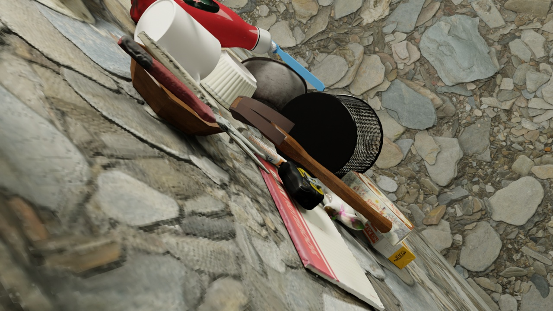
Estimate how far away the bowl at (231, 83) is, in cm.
68.1
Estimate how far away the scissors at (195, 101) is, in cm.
39.9
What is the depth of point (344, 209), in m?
0.663
